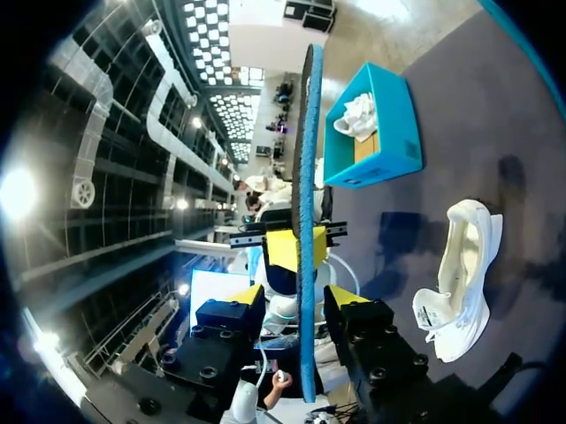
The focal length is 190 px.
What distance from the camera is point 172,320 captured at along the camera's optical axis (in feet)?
17.589

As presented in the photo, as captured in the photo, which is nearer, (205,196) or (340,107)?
(340,107)

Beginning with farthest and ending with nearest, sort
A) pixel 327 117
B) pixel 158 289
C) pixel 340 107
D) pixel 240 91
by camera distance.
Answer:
pixel 240 91, pixel 158 289, pixel 327 117, pixel 340 107

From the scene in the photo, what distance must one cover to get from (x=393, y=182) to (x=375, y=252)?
22.7 cm

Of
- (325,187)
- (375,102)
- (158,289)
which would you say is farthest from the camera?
(158,289)

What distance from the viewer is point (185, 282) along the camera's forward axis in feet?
20.322

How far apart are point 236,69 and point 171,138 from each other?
136.39 inches

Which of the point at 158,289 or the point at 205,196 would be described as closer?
the point at 158,289

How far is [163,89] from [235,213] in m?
5.862

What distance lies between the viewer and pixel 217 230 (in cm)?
768.4

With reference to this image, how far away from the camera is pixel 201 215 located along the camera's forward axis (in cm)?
742.9

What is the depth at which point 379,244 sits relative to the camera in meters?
0.536

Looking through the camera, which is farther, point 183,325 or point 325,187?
point 183,325

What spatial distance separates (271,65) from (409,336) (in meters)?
6.893

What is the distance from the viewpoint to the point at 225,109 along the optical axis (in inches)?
261.05

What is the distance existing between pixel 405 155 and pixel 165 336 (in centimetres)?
852.5

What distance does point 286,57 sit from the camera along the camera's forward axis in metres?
4.171

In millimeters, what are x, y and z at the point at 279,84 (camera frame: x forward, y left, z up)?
(6084, 626, 5343)

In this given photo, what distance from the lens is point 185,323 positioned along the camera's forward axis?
217.58 inches

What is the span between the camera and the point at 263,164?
750.1 cm

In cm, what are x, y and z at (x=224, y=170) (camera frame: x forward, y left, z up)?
(767.2, 316.5, 209.8)

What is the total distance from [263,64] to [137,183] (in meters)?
5.435

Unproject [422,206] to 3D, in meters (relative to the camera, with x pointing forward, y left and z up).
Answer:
(0.373, -0.305, 0.026)
